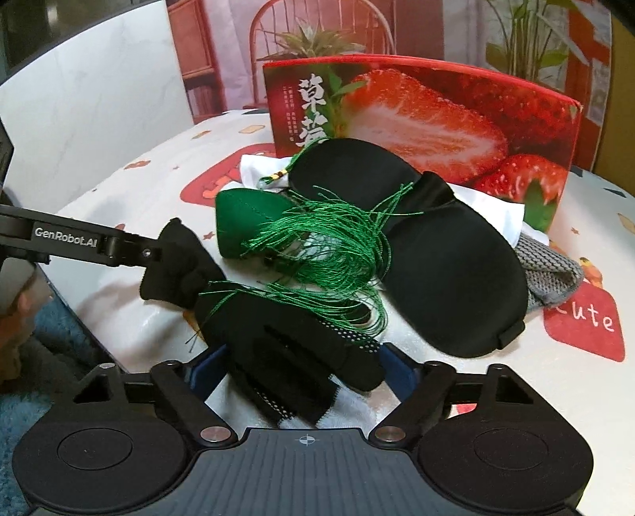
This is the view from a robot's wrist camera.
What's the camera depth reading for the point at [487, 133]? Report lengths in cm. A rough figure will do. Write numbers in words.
Nineteen centimetres.
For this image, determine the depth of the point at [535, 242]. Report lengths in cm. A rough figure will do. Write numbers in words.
Seventeen centimetres.
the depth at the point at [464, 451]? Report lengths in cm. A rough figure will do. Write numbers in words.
Five centimetres.
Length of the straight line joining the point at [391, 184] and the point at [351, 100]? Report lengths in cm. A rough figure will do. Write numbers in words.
Nine centimetres.
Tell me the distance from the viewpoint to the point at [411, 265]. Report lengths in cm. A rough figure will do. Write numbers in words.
Nineteen centimetres.
